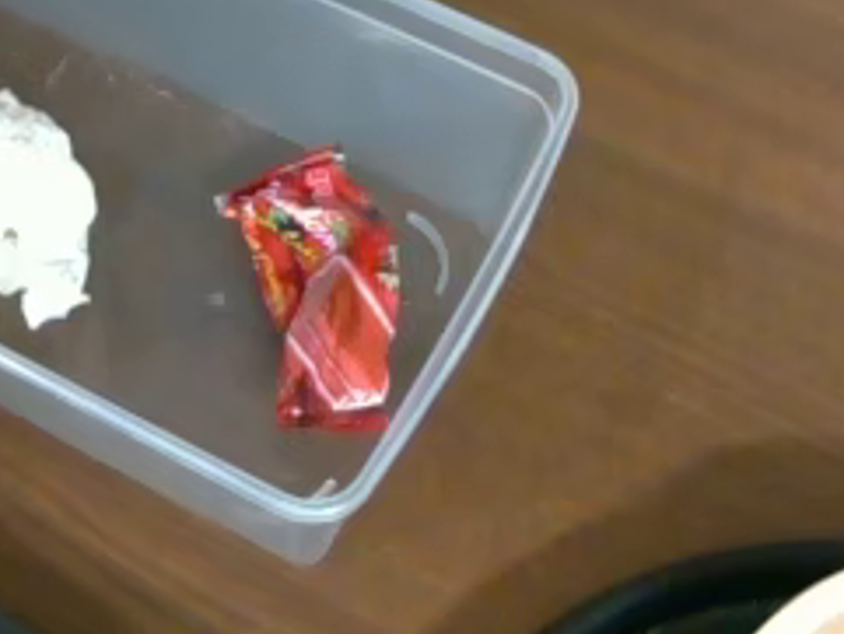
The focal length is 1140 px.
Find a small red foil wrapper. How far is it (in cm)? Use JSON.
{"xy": [320, 236], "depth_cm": 42.8}
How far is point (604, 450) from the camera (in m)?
0.428
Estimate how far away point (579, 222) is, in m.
0.473
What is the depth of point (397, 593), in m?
0.404
